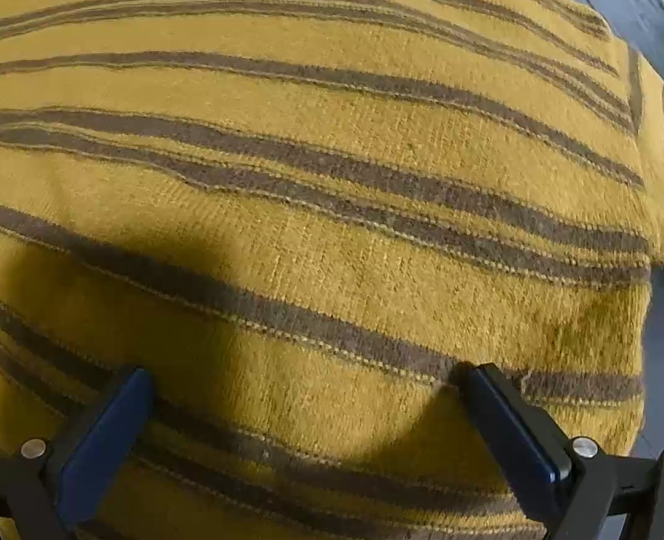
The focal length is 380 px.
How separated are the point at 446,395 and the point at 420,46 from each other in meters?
0.13

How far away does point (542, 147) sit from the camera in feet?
0.39

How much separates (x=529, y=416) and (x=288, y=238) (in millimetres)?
85

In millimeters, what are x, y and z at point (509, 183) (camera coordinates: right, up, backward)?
(59, 28, -114)

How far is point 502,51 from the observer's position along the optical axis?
135 millimetres

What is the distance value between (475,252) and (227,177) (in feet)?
0.27

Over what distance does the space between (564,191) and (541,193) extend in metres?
0.01

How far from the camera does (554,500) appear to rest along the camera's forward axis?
55mm

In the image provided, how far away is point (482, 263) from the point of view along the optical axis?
109mm

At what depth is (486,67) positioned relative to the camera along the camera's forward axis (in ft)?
0.42

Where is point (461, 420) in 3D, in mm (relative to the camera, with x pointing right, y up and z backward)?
(39, -44, -101)

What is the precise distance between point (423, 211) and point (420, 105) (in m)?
0.04

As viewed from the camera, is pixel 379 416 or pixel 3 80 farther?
pixel 3 80

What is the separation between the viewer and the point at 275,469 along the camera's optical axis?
0.325 ft

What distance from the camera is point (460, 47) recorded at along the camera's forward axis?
0.13m

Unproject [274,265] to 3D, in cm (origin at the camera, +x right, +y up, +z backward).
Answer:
(-1.7, 0.1, -11.3)

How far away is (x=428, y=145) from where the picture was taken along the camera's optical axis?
0.12m

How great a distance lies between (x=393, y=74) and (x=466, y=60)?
0.03 metres

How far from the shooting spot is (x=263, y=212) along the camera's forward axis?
11.7 centimetres
